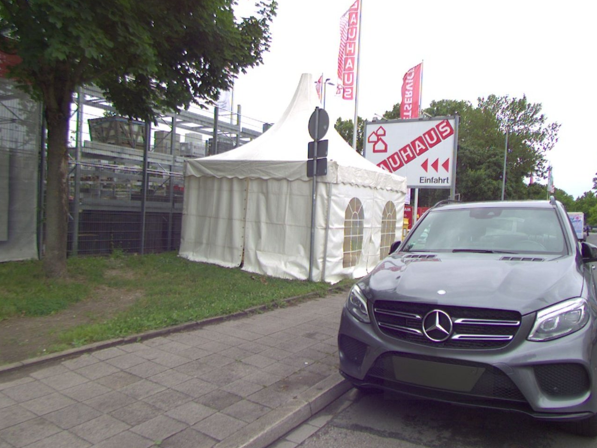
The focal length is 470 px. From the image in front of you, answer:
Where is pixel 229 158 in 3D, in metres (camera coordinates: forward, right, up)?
(10.46, -1.56, 1.41)

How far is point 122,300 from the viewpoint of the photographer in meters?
6.69

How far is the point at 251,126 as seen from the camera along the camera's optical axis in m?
14.9

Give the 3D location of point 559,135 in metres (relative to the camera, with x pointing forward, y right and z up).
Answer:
(63.94, 35.75, 11.63)

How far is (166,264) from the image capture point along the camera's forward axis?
31.6 ft

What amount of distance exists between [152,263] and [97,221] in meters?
1.73

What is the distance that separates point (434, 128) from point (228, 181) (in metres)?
12.3

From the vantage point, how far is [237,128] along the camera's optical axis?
1487 centimetres

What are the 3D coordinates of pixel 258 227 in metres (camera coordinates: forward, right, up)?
(9.93, -0.85, -0.08)

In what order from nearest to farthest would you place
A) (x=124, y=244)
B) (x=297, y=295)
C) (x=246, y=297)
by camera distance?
(x=246, y=297) → (x=297, y=295) → (x=124, y=244)

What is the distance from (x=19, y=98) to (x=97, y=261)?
10.9ft

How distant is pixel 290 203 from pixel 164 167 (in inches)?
163

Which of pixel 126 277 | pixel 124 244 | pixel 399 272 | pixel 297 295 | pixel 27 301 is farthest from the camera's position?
pixel 124 244

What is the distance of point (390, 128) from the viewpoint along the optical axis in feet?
68.3

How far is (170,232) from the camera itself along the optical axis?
494 inches

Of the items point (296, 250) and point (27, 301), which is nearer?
point (27, 301)

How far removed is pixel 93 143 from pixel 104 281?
413 cm

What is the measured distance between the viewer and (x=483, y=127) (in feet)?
210

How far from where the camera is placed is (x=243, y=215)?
10.2 metres

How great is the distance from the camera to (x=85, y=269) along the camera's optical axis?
28.3 ft

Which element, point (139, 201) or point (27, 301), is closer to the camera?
point (27, 301)

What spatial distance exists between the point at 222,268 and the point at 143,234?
11.4 feet

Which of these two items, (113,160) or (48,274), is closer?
(48,274)
